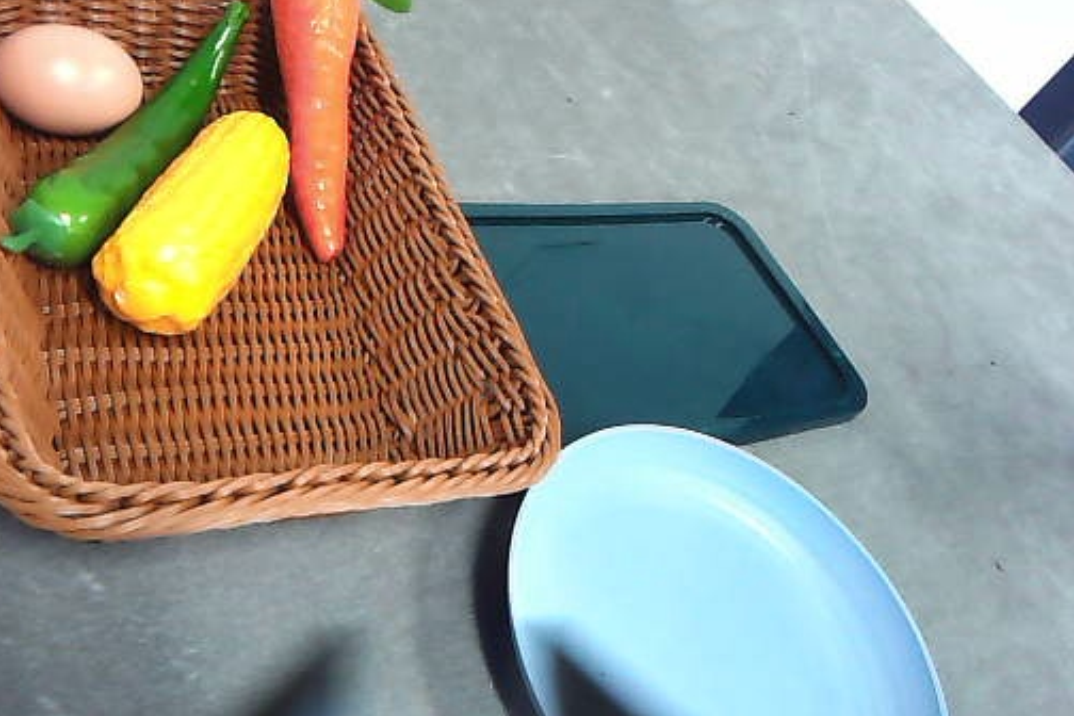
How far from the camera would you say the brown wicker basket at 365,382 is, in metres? 0.40 metres
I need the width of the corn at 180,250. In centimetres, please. 4 centimetres
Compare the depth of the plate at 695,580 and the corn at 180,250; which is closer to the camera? the corn
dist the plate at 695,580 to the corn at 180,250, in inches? 10 inches
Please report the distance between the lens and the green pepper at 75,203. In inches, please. 14 inches
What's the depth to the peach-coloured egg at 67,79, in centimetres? 39 centimetres
